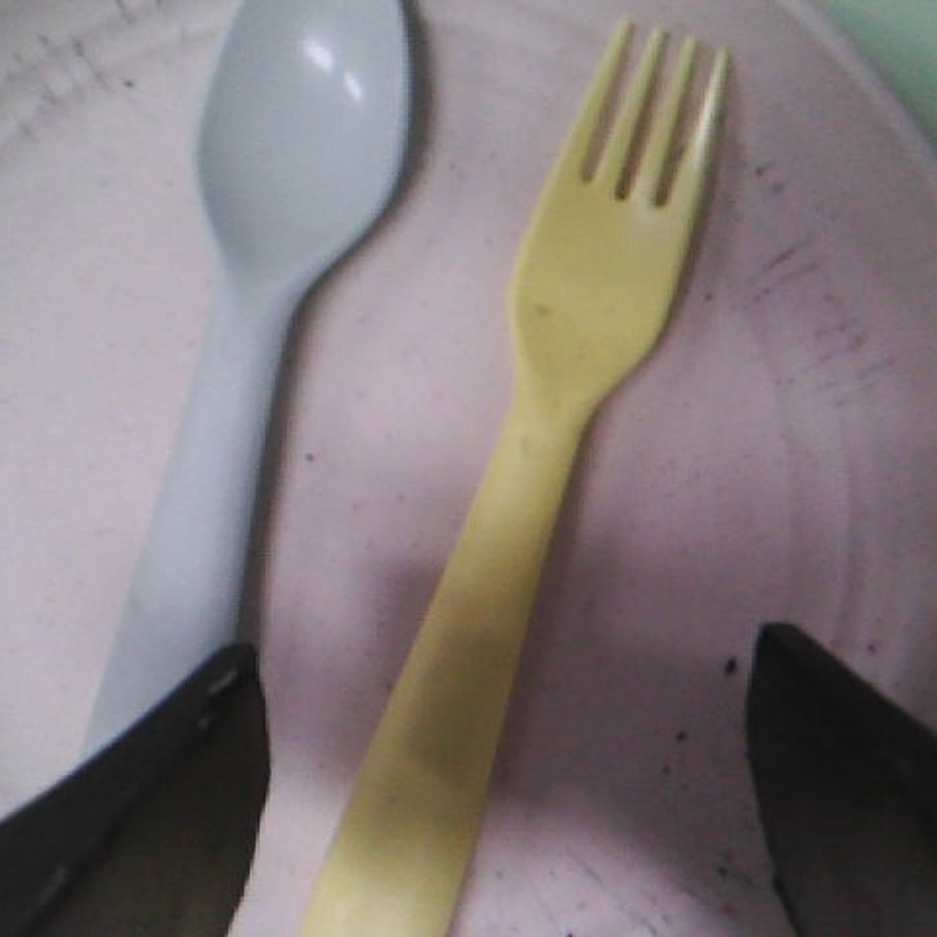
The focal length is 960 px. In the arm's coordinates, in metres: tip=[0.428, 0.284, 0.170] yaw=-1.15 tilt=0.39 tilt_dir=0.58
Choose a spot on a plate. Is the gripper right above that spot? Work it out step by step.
Plate: pixel (814, 459)
Spot straight below the gripper: (542, 644)
Offset right in the image ≈ 0.046 m
Offset up in the image ≈ 0.030 m
Image right, in the arm's axes = (cos(yaw), sin(yaw)) = (cos(-1.15), sin(-1.15)) = (0.408, -0.913)
Image up, in the arm's axes = (-sin(yaw), cos(yaw)) = (0.913, 0.408)
Move = offset right * image right + offset up * image up = 0.046 * (0.408, -0.913) + 0.030 * (0.913, 0.408) = (0.046, -0.030) m
New position = tip + move = (0.428, 0.284) + (0.046, -0.030) = (0.474, 0.254) m
Length of the move = sqrt(0.046^2 + (-0.030)^2) = 0.055 m
Lined up (within 0.02 m)? 0.055 >= 0.02, so no
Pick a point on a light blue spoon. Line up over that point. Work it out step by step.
Light blue spoon: pixel (307, 106)
Spot straight below the gripper: (542, 644)
Offset right in the image ≈ -0.034 m
Offset up in the image ≈ 0.085 m
Image right, in the arm's axes = (cos(yaw), sin(yaw)) = (cos(-1.15), sin(-1.15)) = (0.408, -0.913)
Image up, in the arm's axes = (-sin(yaw), cos(yaw)) = (0.913, 0.408)
Move = offset right * image right + offset up * image up = -0.034 * (0.408, -0.913) + 0.085 * (0.913, 0.408) = (0.064, 0.066) m
New position = tip + move = (0.428, 0.284) + (0.064, 0.066) = (0.492, 0.350) m
Length of the move = sqrt(0.064^2 + 0.066^2) = 0.092 m
Lined up before the move (within 0.02 m)? 0.092 >= 0.02, so no
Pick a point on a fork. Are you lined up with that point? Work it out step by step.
Fork: pixel (608, 244)
Spot straight below the gripper: (542, 644)
Offset right in the image ≈ 0.012 m
Offset up in the image ≈ 0.064 m
Image right, in the arm's axes = (cos(yaw), sin(yaw)) = (cos(-1.15), sin(-1.15)) = (0.408, -0.913)
Image up, in the arm's axes = (-sin(yaw), cos(yaw)) = (0.913, 0.408)
Move = offset right * image right + offset up * image up = 0.012 * (0.408, -0.913) + 0.064 * (0.913, 0.408) = (0.063, 0.015) m
New position = tip + move = (0.428, 0.284) + (0.063, 0.015) = (0.491, 0.299) m
Length of the move = sqrt(0.063^2 + 0.015^2) = 0.065 m
Lined up (within 0.02 m)? 0.065 >= 0.02, so no
